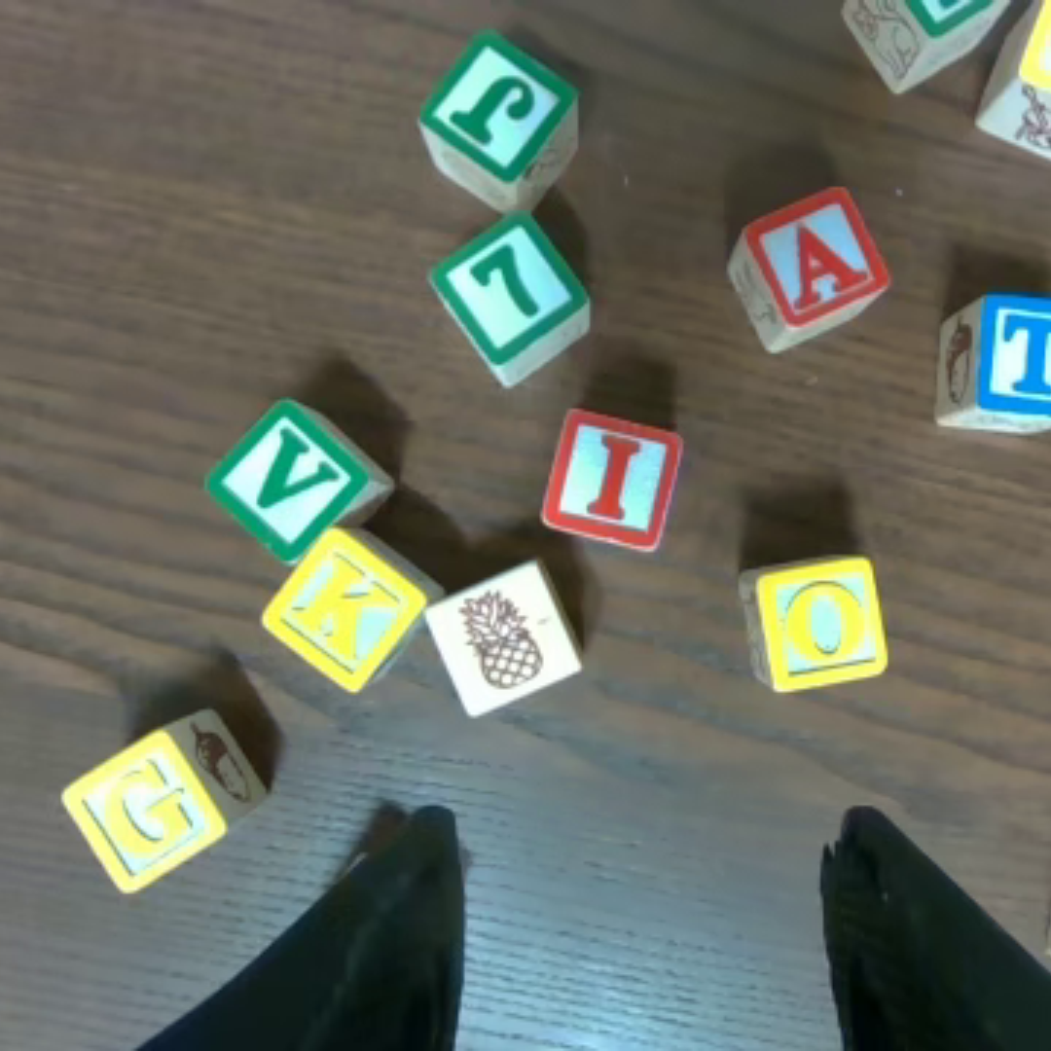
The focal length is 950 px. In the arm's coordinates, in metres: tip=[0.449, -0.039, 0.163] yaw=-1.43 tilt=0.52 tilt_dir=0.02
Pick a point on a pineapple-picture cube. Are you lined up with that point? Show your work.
Pineapple-picture cube: pixel (497, 626)
Where the gripper would land: (591, 682)
Offset right in the picture ≈ -0.023 m
Offset up in the picture ≈ 0.016 m
Picture right, in the arm's axes = (cos(yaw), sin(yaw)) = (cos(-1.43), sin(-1.43)) = (0.140, -0.990)
Picture up, in the arm's axes = (-sin(yaw), cos(yaw)) = (0.990, 0.140)
Move = offset right · picture right + offset up · picture up = -0.023 · (0.140, -0.990) + 0.016 · (0.990, 0.140) = (0.013, 0.025) m
Target = tip + move = (0.449, -0.039) + (0.013, 0.025) = (0.462, -0.014) m
Length of the move = √(0.013² + 0.025²) = 0.028 m
Lined up (within 0.02 m)? 0.028 ≥ 0.02, so no
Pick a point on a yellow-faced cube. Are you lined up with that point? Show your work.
Yellow-faced cube: pixel (173, 789)
Where the gripper would land: (591, 682)
Offset right in the picture ≈ -0.101 m
Offset up in the picture ≈ -0.023 m
Picture right, in the arm's axes = (cos(yaw), sin(yaw)) = (cos(-1.43), sin(-1.43)) = (0.140, -0.990)
Picture up, in the arm's axes = (-sin(yaw), cos(yaw)) = (0.990, 0.140)
Move = offset right · picture right + offset up · picture up = -0.101 · (0.140, -0.990) + (-0.023) · (0.990, 0.140) = (-0.037, 0.097) m
Target = tip + move = (0.449, -0.039) + (-0.037, 0.097) = (0.412, 0.058) m
Length of the move = √((-0.037)² + 0.097²) = 0.104 m
Lined up (within 0.02 m)? 0.104 ≥ 0.02, so no
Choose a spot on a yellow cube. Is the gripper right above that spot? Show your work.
Yellow cube: pixel (354, 597)
Where the gripper would land: (591, 682)
Offset right in the picture ≈ -0.058 m
Offset up in the picture ≈ 0.023 m
Picture right, in the arm's axes = (cos(yaw), sin(yaw)) = (cos(-1.43), sin(-1.43)) = (0.140, -0.990)
Picture up, in the arm's axes = (-sin(yaw), cos(yaw)) = (0.990, 0.140)
Move = offset right · picture right + offset up · picture up = -0.058 · (0.140, -0.990) + 0.023 · (0.990, 0.140) = (0.015, 0.061) m
Target = tip + move = (0.449, -0.039) + (0.015, 0.061) = (0.464, 0.022) m
Length of the move = √(0.015² + 0.061²) = 0.063 m
Lined up (within 0.02 m)? 0.063 ≥ 0.02, so no
